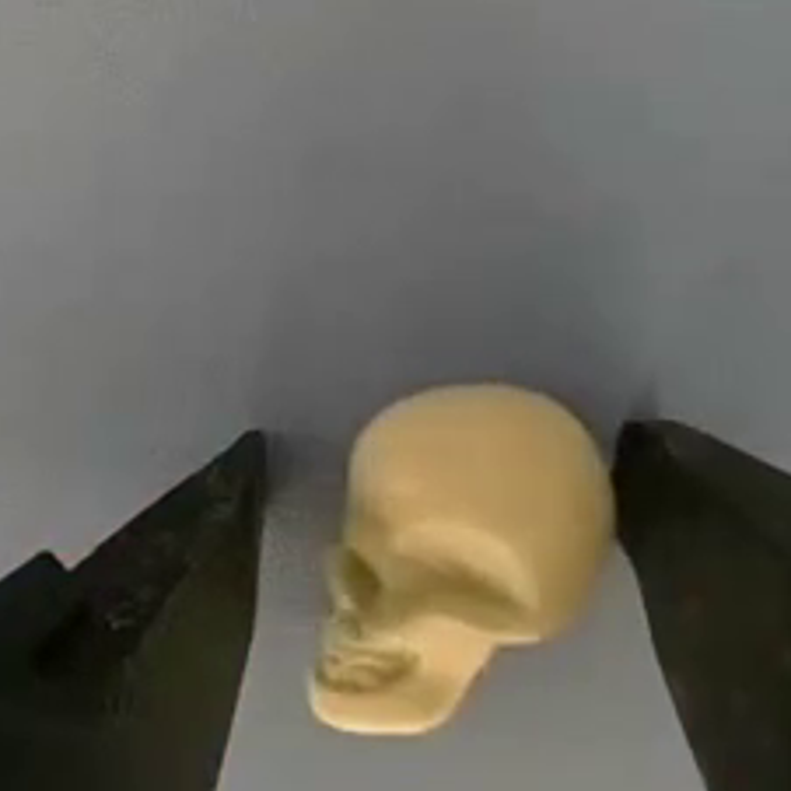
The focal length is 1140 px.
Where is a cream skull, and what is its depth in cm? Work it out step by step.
Pixel: (467, 568)
Endpoints: (442, 721), (497, 386)
Size in the image = √((497 − 442)² + (721 − 386)²) = 339 px
Real size ≈ 3.1 cm
Depth = focal length × real size / size in the image = 1140 × 3.1 / 339 = 10.4 cm
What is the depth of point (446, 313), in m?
0.107
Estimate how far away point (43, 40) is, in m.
0.101
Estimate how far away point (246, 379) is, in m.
0.109
